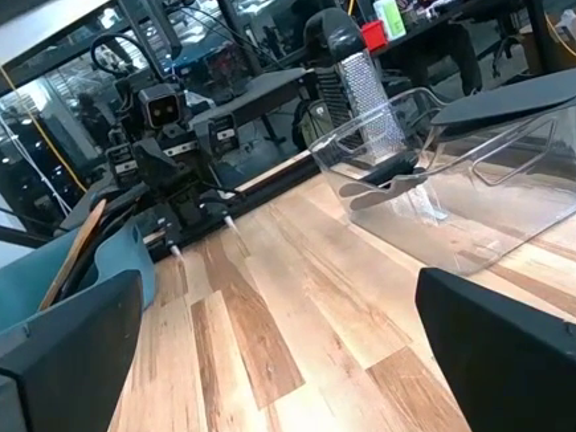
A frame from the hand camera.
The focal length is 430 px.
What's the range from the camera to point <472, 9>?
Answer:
approximately 280.5 centimetres
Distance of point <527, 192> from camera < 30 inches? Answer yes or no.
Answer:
yes
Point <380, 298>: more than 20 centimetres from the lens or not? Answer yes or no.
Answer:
yes
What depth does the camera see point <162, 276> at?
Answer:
approximately 67.0 centimetres
